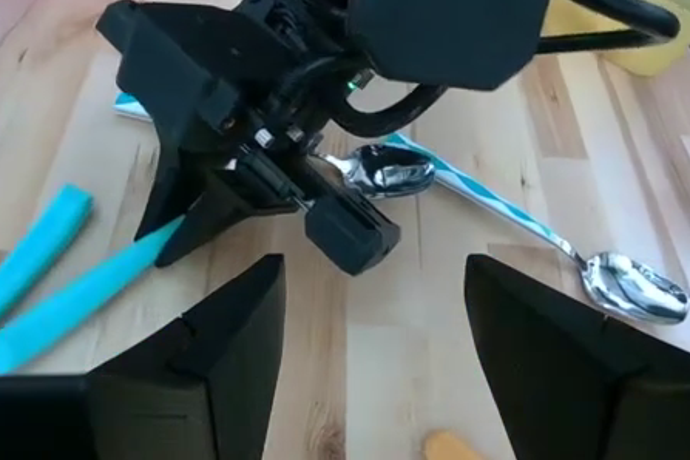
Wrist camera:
20 inches forward along the gripper axis — would that still leave it short of the spoon at column 389, row 172? (yes/no)
Answer:
No.
What's the horizontal offset of the spoon at column 389, row 172 from the tool tip in this view? Reply in plain English.
Answer:
About 1.0 inches right, I think.
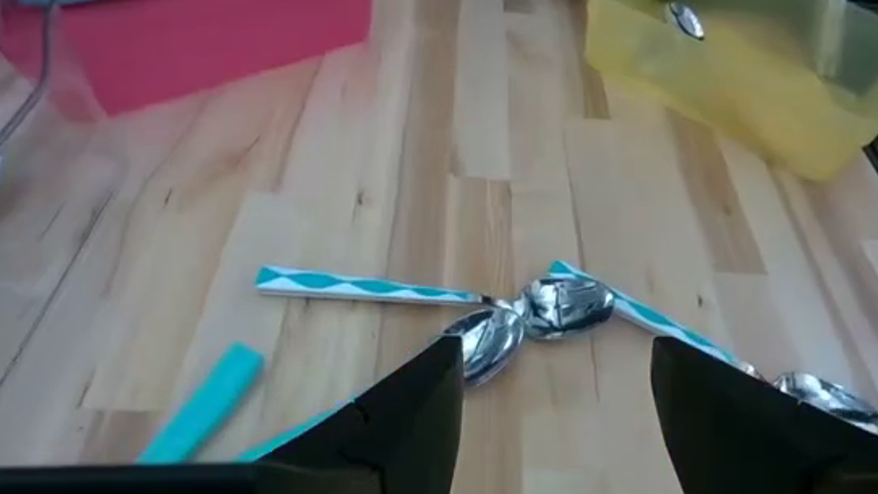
20 inches forward along the gripper axis — would that still leave it short of the yellow tray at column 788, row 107? (yes/no)
Answer:
No.
What's the horizontal offset of the yellow tray from the tool tip in this view? Reply in plain English.
Answer:
About 7.9 inches right, I think.
